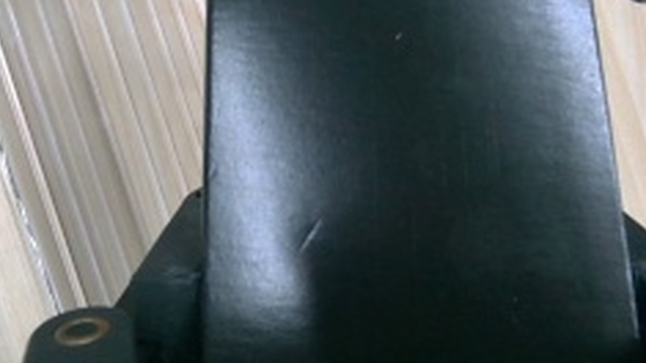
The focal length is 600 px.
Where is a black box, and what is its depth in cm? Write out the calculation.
Pixel: (416, 133)
Edge pixels: (207, 187), (617, 187)
Size in pixels = 617 - 207 = 410 px
True size: about 5.2 cm
Depth = focal length * true size / size in pixels = 600 * 5.2 / 410 = 7.6 cm
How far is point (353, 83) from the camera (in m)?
0.078
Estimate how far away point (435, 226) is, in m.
0.075
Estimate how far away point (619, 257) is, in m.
0.075
